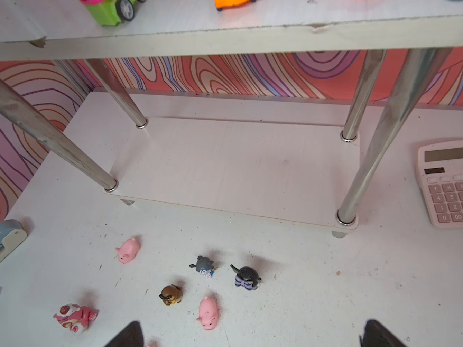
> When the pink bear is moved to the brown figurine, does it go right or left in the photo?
Right.
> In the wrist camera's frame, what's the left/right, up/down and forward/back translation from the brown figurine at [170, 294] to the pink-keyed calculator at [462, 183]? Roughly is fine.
Right 0.53 metres, then up 0.18 metres, then forward 0.02 metres.
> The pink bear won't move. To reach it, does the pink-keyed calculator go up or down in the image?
Down.
